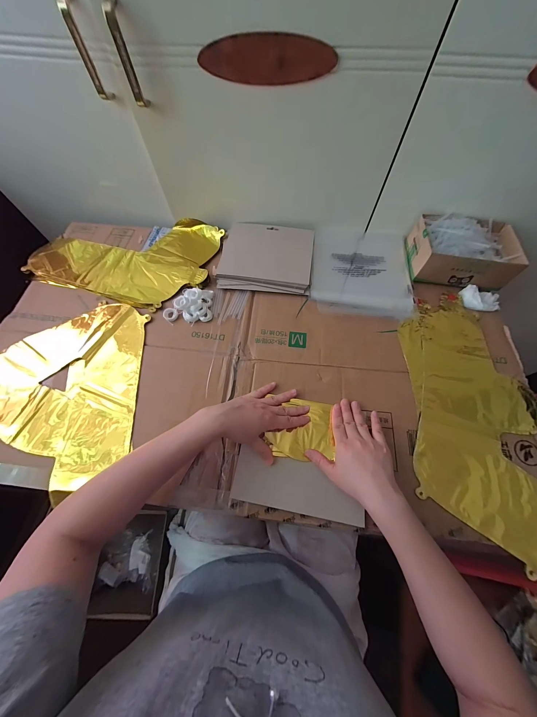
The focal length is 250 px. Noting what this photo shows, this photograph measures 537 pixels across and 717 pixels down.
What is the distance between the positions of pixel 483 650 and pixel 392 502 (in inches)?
5.67

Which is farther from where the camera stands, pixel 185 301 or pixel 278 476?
pixel 185 301

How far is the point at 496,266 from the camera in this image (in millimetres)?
481

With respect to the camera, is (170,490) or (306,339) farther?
(306,339)

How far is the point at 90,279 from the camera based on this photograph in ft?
1.79

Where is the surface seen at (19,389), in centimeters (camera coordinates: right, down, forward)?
(-44.3, 5.5, 43.8)

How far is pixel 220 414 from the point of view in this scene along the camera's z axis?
0.34 metres

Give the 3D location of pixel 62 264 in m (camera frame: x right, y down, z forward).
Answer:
(-0.477, -0.217, 0.570)

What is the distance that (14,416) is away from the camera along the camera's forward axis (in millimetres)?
417

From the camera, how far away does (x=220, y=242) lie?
580 mm

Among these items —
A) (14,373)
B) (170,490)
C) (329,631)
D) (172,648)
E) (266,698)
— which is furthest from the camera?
(14,373)

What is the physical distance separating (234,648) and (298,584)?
0.17 m

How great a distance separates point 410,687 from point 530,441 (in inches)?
23.48

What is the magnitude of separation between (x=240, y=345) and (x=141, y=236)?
399mm

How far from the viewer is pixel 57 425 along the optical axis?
403mm

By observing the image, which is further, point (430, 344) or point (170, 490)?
point (430, 344)

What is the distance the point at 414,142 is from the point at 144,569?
4.637 ft

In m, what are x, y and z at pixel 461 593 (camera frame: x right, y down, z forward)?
(0.213, 0.260, 0.274)

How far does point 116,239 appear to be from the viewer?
0.60 meters

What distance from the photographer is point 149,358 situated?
453mm

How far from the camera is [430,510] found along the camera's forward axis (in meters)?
0.36

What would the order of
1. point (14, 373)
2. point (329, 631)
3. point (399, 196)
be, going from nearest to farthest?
point (329, 631) < point (14, 373) < point (399, 196)

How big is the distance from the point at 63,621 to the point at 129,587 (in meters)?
0.84
